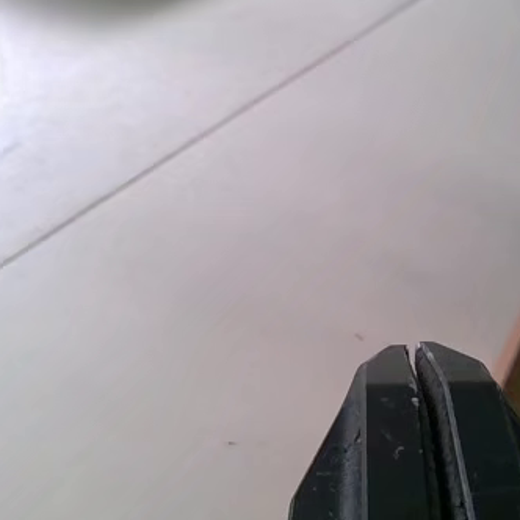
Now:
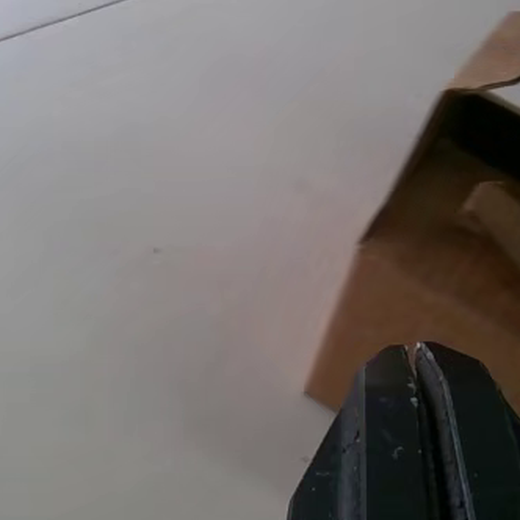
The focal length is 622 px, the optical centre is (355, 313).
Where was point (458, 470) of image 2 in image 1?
on the gripper
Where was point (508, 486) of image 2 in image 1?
on the gripper
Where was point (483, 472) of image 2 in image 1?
on the gripper
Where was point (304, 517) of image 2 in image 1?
on the gripper
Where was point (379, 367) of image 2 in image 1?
on the gripper
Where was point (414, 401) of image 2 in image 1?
on the gripper
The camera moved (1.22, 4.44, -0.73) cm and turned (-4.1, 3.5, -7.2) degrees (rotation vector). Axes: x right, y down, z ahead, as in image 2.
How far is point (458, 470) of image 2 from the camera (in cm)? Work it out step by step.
In image 1: it moves with the camera, so can't triangulate
Depth by eye ≈ 6.4 cm
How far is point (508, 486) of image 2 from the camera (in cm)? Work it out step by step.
In image 1: it moves with the camera, so can't triangulate
Depth by eye ≈ 6.2 cm
